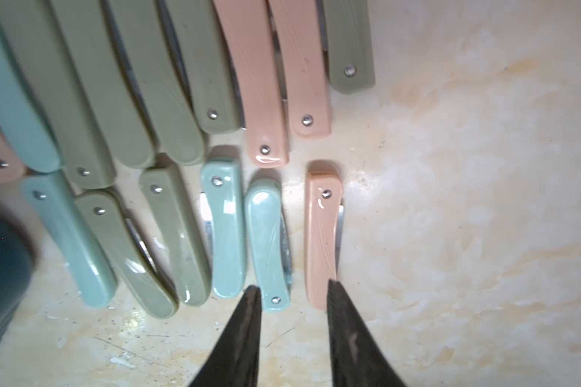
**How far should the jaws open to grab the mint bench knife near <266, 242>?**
25 mm

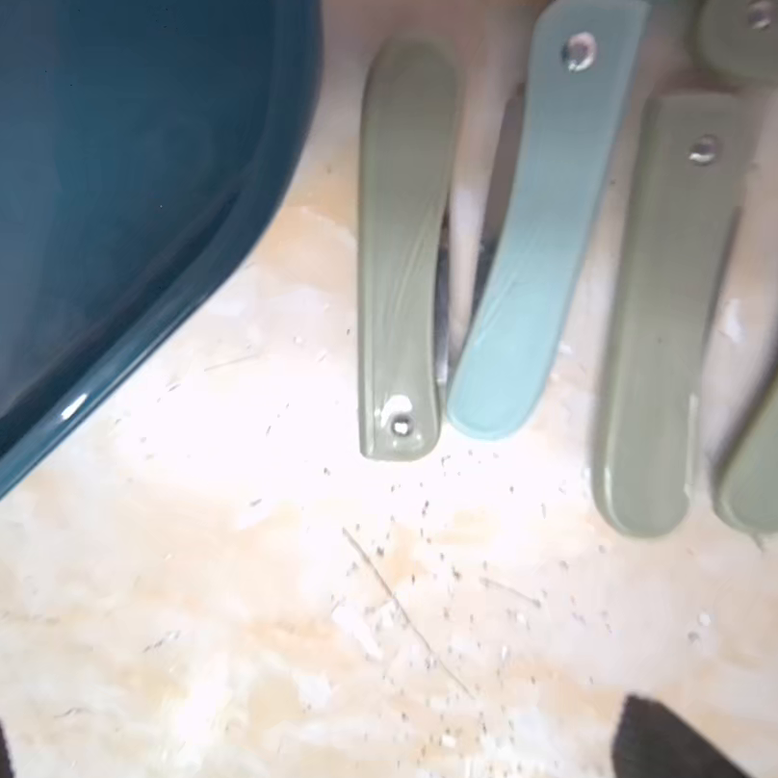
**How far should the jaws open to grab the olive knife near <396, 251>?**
21 mm

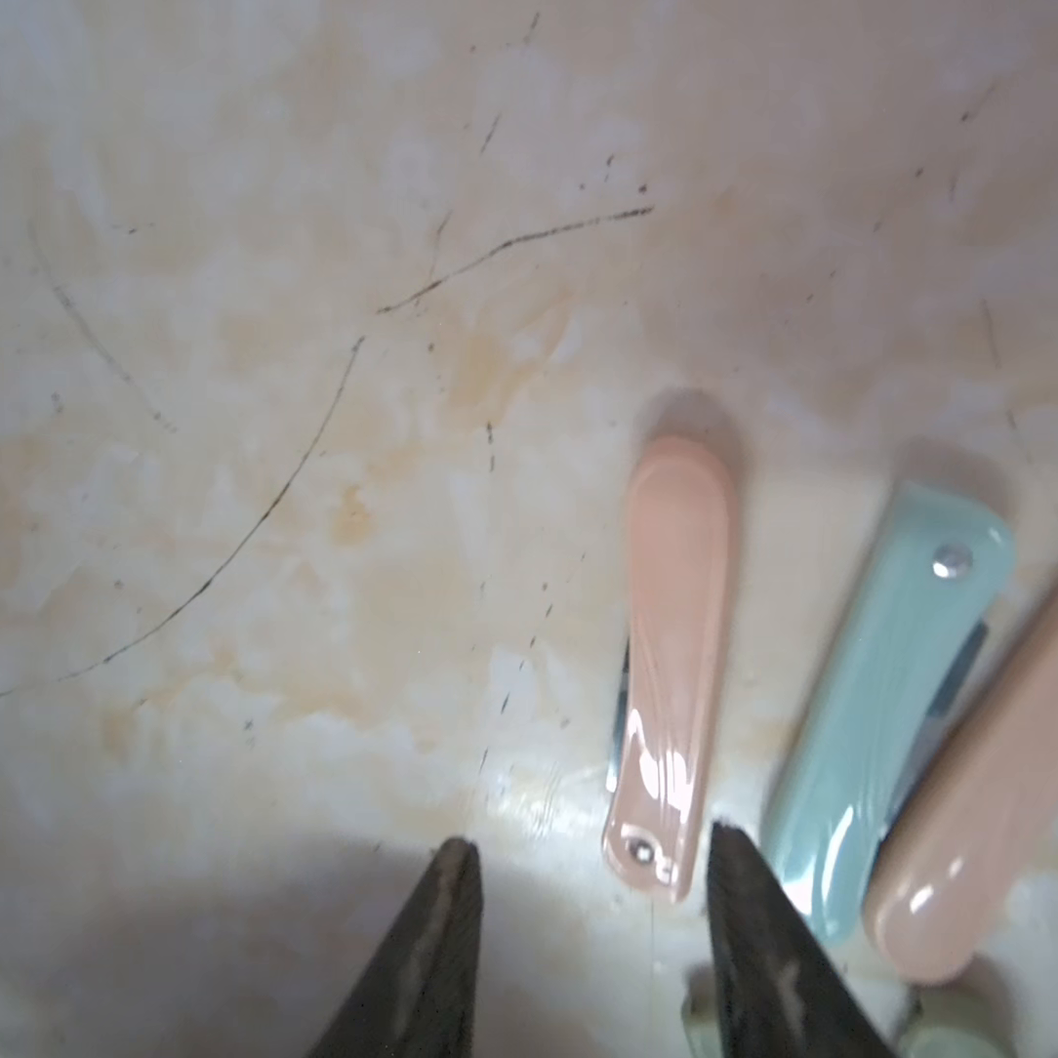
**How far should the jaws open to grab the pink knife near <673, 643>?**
21 mm

